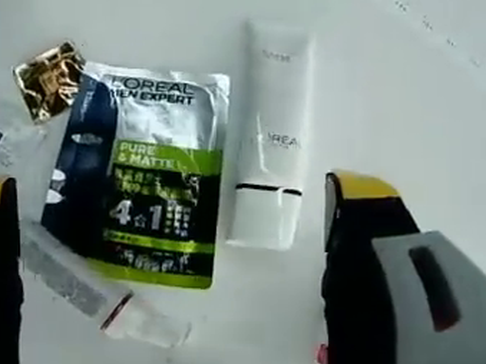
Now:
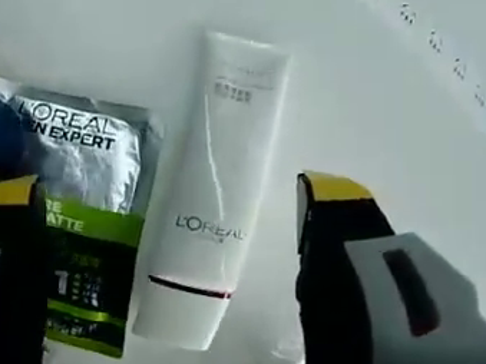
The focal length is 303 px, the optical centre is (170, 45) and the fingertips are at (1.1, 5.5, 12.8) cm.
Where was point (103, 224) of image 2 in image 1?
[191, 160]
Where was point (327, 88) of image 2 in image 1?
[344, 56]
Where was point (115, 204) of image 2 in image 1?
[198, 143]
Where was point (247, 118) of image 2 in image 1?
[290, 72]
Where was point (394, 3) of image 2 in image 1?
out of view
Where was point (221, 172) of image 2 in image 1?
[278, 106]
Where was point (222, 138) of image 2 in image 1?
[274, 87]
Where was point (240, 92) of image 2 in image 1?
[282, 57]
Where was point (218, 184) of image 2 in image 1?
[277, 114]
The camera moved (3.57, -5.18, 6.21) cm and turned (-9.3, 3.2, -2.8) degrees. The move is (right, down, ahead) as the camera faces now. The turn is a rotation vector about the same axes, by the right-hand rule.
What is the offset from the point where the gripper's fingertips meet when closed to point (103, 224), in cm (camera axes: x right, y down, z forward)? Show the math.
In image 1: (191, 160)
Lens distortion: too large to triangulate
Estimated depth ≈ 14.1 cm
Right of the camera ≈ -3.6 cm
Down from the camera ≈ 9.8 cm
Offset = (right, down, depth) − fingertips = (-3.6, 9.8, 14.1) − (1.1, 5.5, 12.8) = (-4.7, 4.3, 1.3) cm
Between the fingers? no
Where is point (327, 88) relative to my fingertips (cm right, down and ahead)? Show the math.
In image 1: (344, 56)
Lens distortion: large, but it mostly cancels out here
Corrected for the turn = (344, 56) rotated by (9.3, -3.2, 2.8) degrees = (323, 15)
Disparity in y = 15 − 88 = -73 px
Pixels from centre = 15 − 45 = -30 px
Depth = (focal length × move down − pixels from centre × move ahead) / disparity = (303 × (-5.18) − (-30) × 6.21) / (-73) = (-1569.54 − (-186.3)) / (-73) = -1383.24 / (-73) = 18.9 cm
Right of the camera ≈ 11.0 cm
Down from the camera ≈ 3.0 cm
Offset = (right, down, depth) − fingertips = (11.0, 3.0, 18.9) − (1.1, 5.5, 12.8) = (9.9, -2.5, 6.1) cm
Between the fingers? no
